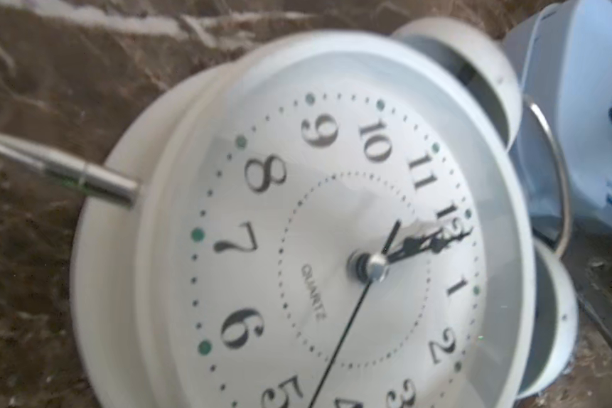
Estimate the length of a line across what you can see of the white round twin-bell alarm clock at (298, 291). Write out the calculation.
True size ~ 11.4 cm
Opposite edges: (77, 343), (531, 238)
Size in the image = sqrt((531 - 77)**2 + (343 - 238)**2) = 466 px
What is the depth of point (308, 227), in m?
0.106
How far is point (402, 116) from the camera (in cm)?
11.8
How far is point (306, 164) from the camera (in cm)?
10.6
